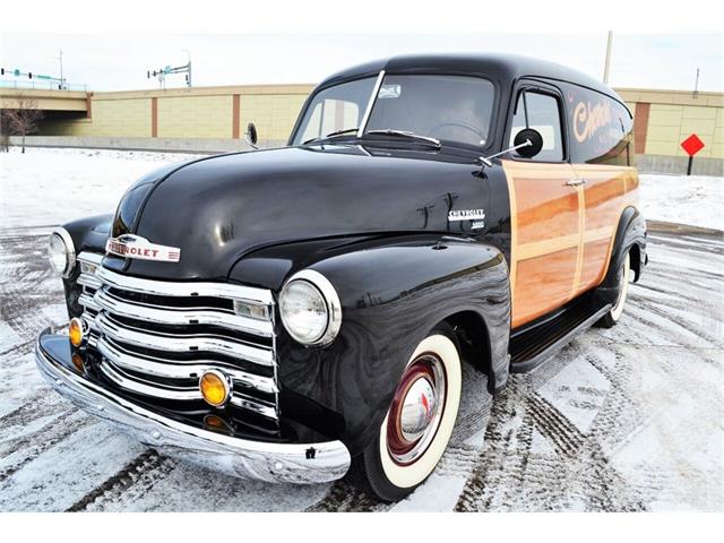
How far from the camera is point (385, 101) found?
3729 mm

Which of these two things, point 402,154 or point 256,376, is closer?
point 256,376

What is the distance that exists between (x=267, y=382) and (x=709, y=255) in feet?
29.7

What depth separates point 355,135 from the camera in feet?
12.2

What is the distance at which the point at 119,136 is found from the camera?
48.6 meters

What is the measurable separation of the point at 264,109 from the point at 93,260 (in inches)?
1542

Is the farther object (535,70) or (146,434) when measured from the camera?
(535,70)

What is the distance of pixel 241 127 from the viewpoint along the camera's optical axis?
4047cm

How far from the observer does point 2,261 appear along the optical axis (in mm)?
6941

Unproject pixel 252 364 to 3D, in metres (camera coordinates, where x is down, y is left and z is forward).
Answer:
(0.36, 0.42, 2.27)

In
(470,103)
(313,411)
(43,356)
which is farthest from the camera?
(470,103)

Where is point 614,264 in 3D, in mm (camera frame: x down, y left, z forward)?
(-60, -2067, 4840)

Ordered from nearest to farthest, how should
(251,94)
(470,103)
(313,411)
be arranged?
(313,411)
(470,103)
(251,94)

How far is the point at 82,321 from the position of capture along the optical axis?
2.87m

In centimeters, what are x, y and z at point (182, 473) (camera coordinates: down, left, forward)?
(93, 83, 273)

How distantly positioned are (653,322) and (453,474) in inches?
139

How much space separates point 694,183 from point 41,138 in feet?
155

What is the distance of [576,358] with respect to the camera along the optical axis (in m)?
4.50

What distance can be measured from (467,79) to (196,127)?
4283 centimetres

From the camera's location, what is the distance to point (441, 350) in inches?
105

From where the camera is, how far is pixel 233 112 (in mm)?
41406

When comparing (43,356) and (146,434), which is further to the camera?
(43,356)

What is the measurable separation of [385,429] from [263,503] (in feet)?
2.05
